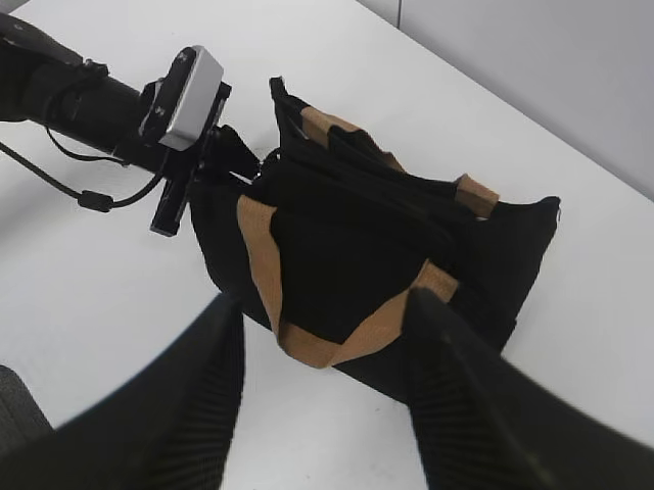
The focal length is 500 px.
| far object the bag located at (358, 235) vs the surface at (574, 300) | the surface at (574, 300) |
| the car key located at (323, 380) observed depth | not in the image |
